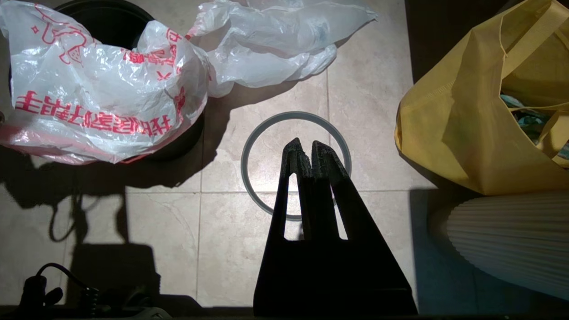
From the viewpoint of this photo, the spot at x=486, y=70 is 36.3 cm away.
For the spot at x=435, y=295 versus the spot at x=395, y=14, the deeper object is the spot at x=395, y=14.
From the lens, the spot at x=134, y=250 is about 63.5 cm away.
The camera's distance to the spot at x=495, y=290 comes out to 58.6 cm.
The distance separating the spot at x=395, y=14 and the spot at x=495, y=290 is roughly 64.9 cm.
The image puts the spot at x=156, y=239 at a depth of 63.6 cm.
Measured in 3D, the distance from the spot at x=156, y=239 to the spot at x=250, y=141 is 29.6 cm.
